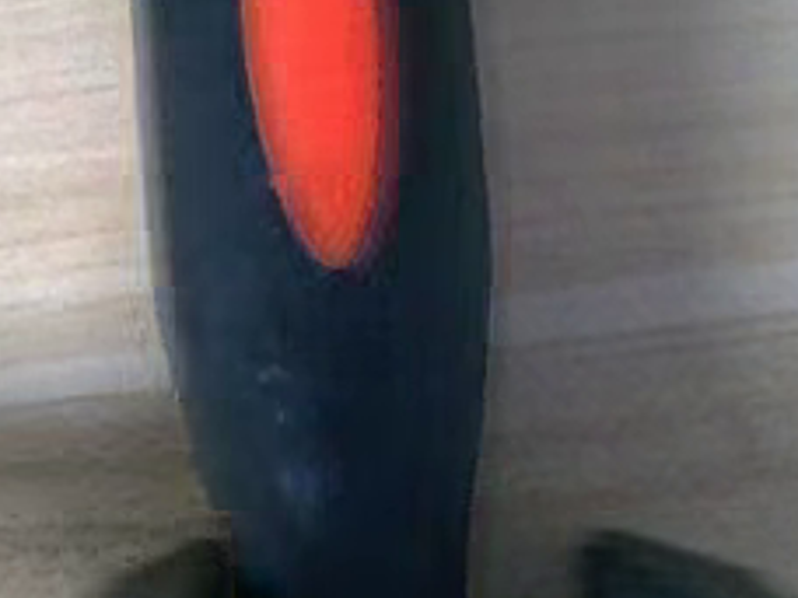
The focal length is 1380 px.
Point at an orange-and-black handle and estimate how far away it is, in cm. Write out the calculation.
Location: (306, 26)
Edges: (162, 298), (486, 273)
Span in pixels = sqrt((486 - 162)**2 + (298 - 273)**2) = 325 px
True span ~ 2.2 cm
Depth = focal length * true span / span in pixels = 1380 * 2.2 / 325 = 9.3 cm
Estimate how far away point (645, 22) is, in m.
0.11
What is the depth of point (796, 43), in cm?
11.4
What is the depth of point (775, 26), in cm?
11.4
